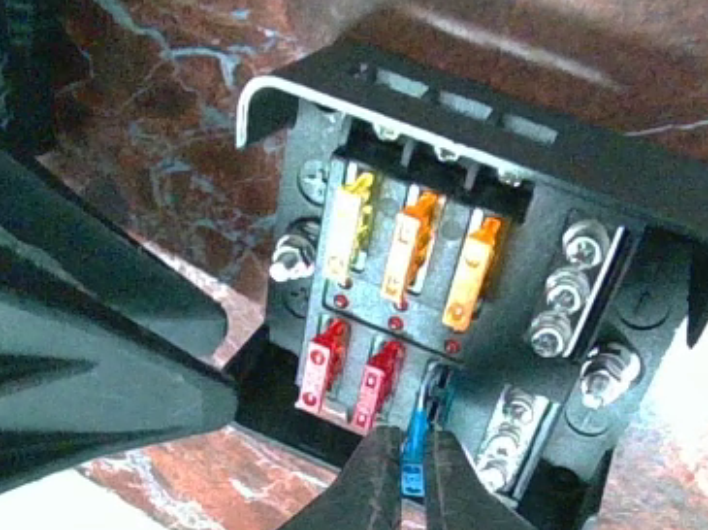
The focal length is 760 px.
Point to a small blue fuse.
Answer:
(414, 453)

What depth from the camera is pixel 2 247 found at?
13.8 cm

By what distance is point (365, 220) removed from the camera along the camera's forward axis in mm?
143

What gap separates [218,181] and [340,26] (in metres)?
0.051

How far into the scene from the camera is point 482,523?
91 millimetres

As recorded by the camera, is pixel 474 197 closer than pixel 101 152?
Yes

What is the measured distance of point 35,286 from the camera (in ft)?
0.456

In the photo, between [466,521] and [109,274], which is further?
[109,274]

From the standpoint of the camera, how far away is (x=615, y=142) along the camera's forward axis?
5.34 inches

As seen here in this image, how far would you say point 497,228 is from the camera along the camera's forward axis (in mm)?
131

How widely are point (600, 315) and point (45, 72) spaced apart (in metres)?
0.139

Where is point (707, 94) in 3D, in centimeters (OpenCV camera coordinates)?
(6.3, -3.0, 13.5)

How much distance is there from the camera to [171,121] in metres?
0.188

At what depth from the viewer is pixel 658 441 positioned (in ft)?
0.556

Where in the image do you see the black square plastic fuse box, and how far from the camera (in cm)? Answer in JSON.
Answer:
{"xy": [619, 177], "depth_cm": 12.4}

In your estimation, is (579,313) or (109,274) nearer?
(579,313)

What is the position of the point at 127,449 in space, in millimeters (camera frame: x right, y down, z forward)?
(-49, 40, 165)

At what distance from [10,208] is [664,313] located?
0.130 m
